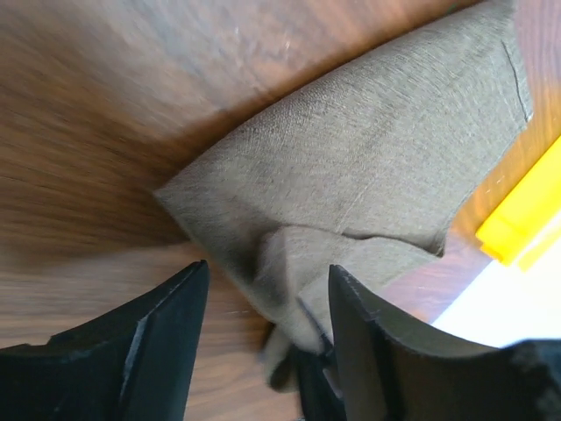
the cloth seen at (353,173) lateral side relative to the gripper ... right
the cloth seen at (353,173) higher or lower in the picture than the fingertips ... higher
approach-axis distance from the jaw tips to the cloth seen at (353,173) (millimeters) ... 67
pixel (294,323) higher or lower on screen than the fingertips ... lower
